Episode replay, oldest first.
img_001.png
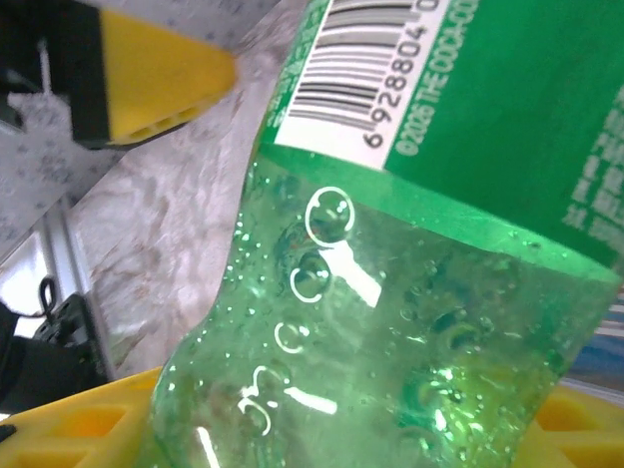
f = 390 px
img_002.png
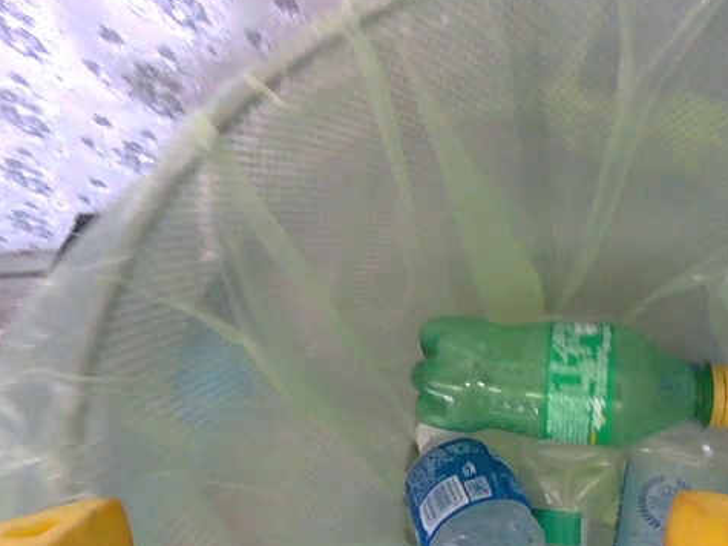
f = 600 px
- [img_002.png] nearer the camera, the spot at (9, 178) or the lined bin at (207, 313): the lined bin at (207, 313)
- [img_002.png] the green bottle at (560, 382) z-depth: 27.4 centimeters
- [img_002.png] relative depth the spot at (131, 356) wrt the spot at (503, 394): -11.3 centimeters
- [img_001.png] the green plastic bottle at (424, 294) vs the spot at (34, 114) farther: the spot at (34, 114)
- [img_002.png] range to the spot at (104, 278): 16.9 centimeters
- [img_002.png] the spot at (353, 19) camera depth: 19.0 centimeters
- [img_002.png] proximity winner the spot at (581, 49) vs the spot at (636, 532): the spot at (581, 49)
